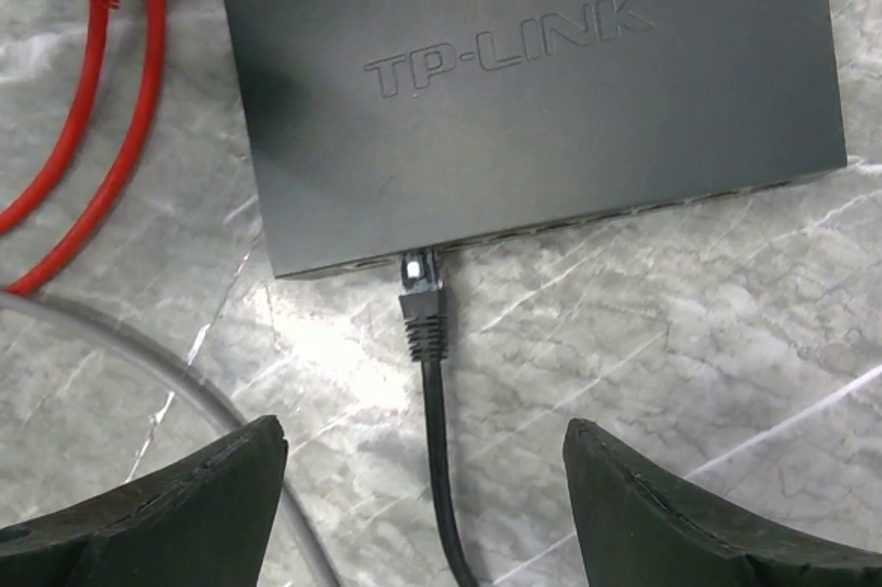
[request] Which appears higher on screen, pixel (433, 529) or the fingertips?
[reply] the fingertips
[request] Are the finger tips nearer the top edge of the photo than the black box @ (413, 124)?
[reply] no
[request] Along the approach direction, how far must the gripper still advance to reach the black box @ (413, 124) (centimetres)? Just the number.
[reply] 7.7
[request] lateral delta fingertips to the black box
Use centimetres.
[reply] 0.4 left
